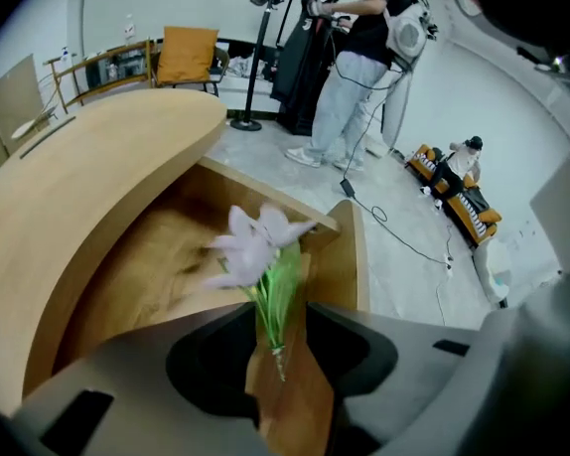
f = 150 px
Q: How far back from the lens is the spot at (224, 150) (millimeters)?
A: 889 millimeters
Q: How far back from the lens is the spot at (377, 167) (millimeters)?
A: 1510 millimeters
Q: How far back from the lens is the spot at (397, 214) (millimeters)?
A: 1025 millimeters
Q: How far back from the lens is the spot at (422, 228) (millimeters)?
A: 1026 millimeters
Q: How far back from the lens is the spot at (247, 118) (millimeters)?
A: 1152 millimeters
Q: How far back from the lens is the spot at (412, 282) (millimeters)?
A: 660 millimeters
